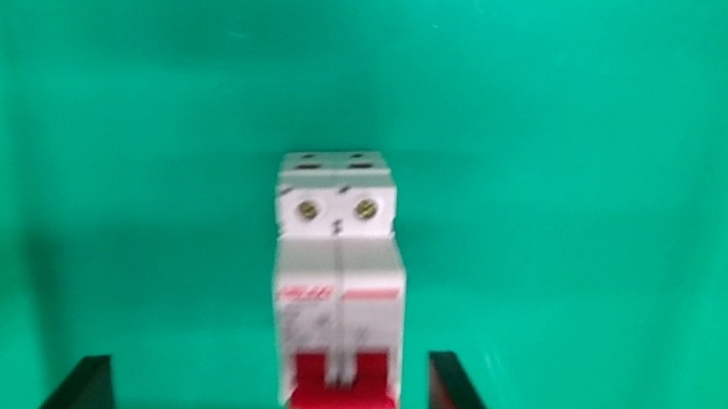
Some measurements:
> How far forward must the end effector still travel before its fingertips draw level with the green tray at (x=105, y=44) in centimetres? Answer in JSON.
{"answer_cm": 4.5}
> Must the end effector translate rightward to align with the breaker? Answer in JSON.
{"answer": true}
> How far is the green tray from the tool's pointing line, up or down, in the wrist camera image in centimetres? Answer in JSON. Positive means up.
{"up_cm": 9.8}
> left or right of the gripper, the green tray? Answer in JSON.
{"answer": "left"}
